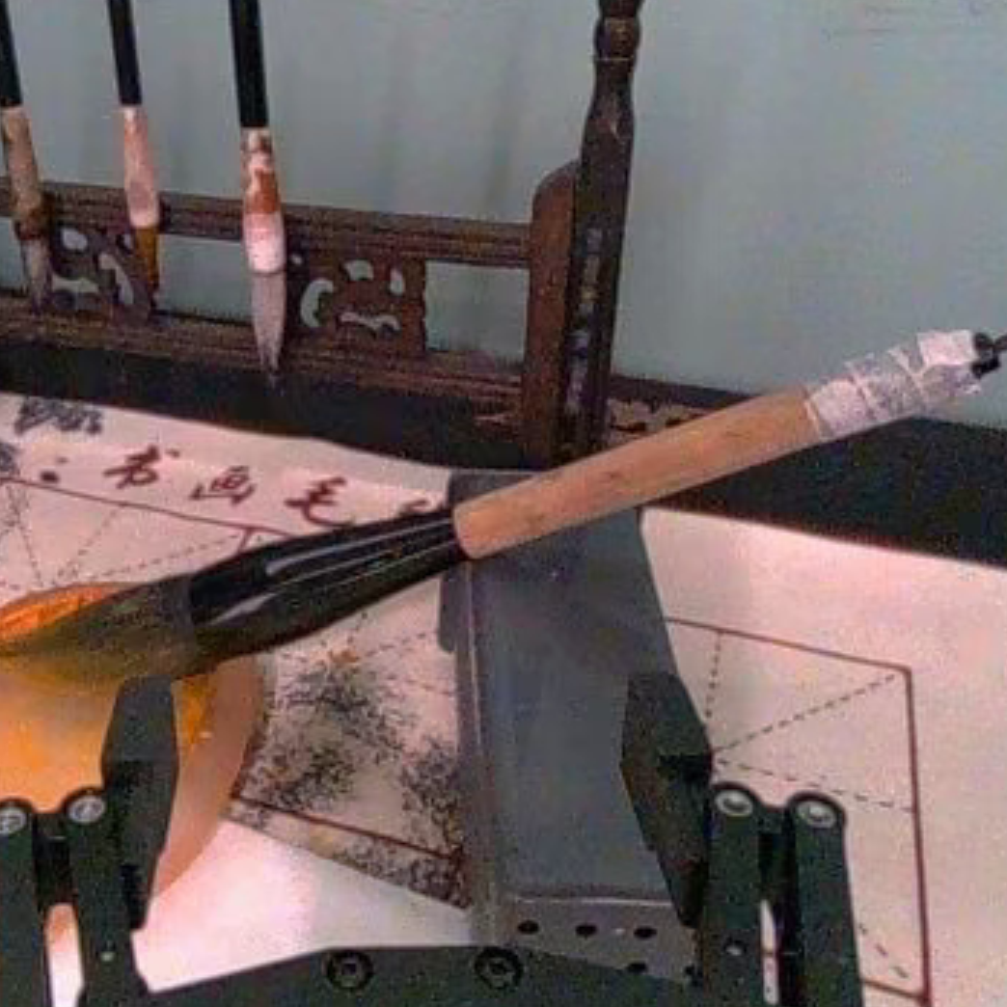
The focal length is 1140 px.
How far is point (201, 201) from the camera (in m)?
0.358
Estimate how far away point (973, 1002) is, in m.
0.235
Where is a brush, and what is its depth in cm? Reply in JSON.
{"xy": [261, 597], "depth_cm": 28.1}
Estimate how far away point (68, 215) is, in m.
0.373
